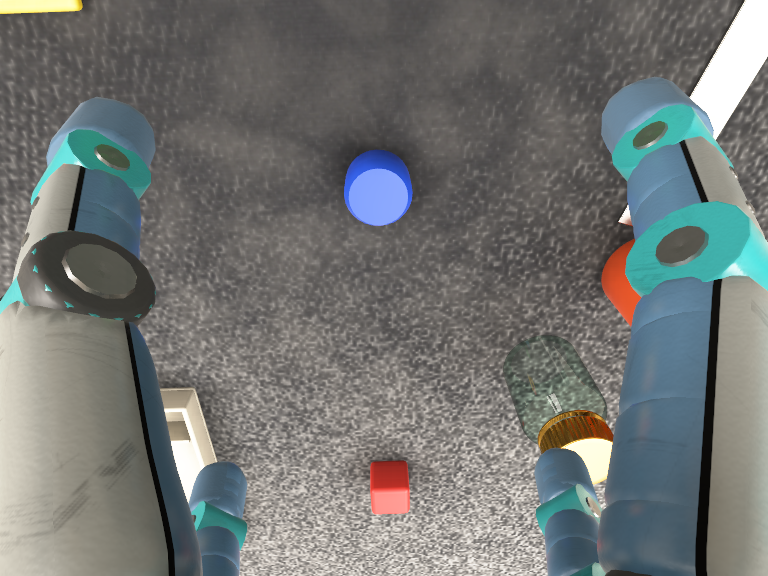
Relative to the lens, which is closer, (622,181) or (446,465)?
(622,181)

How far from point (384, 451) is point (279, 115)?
0.952ft

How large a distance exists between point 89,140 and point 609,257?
1.071ft

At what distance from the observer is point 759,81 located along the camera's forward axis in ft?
0.917

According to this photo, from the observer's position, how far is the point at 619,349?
377 millimetres

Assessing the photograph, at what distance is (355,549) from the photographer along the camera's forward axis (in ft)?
1.652

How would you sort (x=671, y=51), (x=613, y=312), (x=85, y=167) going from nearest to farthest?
1. (x=85, y=167)
2. (x=671, y=51)
3. (x=613, y=312)

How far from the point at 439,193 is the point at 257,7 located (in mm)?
144

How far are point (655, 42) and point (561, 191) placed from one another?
0.302 feet

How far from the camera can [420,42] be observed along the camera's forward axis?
0.265 meters

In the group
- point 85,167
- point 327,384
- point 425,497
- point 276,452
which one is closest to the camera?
point 85,167

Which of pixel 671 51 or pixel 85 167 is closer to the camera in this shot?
pixel 85 167

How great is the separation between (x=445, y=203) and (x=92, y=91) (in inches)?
8.41

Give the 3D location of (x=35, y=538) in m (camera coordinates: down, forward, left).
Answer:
(0.021, 0.041, 0.029)

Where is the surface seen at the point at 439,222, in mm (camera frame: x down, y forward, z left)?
(-43, 319, -36)

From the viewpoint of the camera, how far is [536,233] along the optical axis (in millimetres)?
325

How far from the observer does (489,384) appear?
39.2 cm

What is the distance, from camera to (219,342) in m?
0.365

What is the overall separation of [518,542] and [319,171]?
0.429 meters

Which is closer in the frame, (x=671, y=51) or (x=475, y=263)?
(x=671, y=51)

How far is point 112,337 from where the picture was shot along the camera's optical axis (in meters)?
0.056

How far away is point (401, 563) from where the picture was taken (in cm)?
51.8

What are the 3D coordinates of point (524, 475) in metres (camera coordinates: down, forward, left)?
(0.172, 0.450, -0.129)
